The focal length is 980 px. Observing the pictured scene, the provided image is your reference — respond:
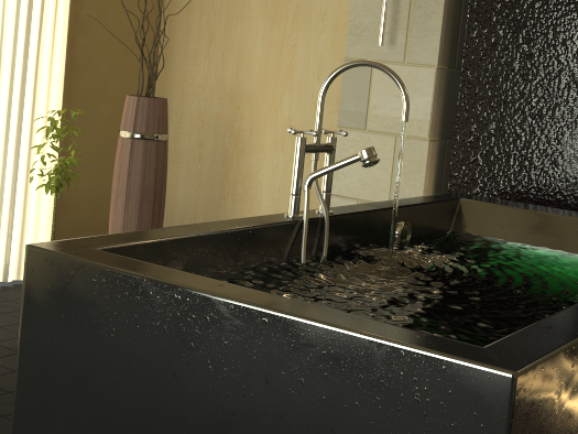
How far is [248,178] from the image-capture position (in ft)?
16.6

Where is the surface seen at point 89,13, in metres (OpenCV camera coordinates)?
(-1.01, -1.03, 4.90)

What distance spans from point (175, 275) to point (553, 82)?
7.89 feet

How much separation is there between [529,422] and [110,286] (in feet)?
2.72

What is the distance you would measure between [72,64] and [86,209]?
769mm

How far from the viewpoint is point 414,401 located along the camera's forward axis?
1548 millimetres

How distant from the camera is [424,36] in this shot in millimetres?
4097

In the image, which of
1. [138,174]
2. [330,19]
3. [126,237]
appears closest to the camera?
[126,237]

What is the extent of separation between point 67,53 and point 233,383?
342 centimetres

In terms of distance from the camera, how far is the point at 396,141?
4.21 m

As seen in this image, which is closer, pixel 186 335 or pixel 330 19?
pixel 186 335

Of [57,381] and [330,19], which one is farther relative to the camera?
[330,19]

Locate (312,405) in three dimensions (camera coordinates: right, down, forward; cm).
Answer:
(4, 32, 166)

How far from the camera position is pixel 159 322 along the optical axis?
1.84 m

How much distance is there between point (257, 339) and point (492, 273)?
128 centimetres

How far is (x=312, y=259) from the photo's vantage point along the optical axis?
275 cm

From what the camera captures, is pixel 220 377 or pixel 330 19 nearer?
pixel 220 377

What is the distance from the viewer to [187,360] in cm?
180

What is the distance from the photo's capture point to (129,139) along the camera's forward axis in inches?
169

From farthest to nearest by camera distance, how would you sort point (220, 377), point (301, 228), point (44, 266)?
1. point (301, 228)
2. point (44, 266)
3. point (220, 377)

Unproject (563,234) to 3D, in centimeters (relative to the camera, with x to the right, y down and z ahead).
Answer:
(95, 6, 336)

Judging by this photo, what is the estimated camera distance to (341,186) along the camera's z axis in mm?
4382

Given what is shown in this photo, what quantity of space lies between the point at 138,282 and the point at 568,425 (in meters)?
0.82
